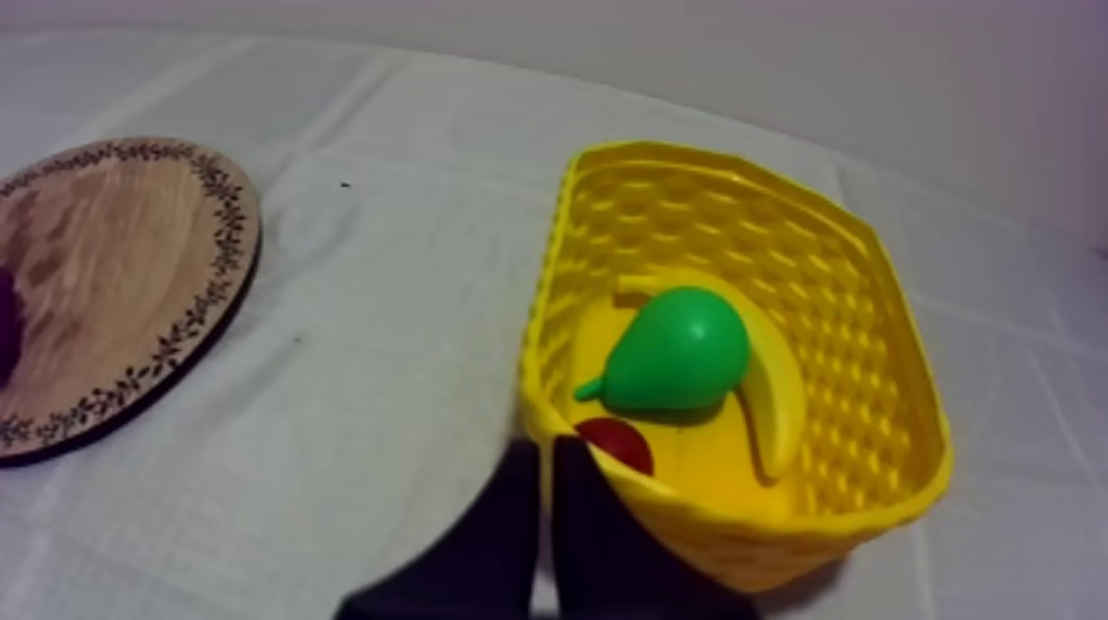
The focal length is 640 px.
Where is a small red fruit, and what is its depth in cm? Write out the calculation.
Location: (625, 437)
Endpoints: (589, 420), (652, 459)
Size in the image = √((652 - 589)² + (459 - 420)²) = 74 px
Physical size ≈ 3.4 cm
Depth = focal length · physical size / size in the image = 640 · 3.4 / 74 = 29.4 cm
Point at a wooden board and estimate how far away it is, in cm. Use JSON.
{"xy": [129, 213], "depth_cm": 37.4}
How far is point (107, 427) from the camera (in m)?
0.266
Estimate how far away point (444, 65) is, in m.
0.604
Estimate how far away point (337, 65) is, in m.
0.572
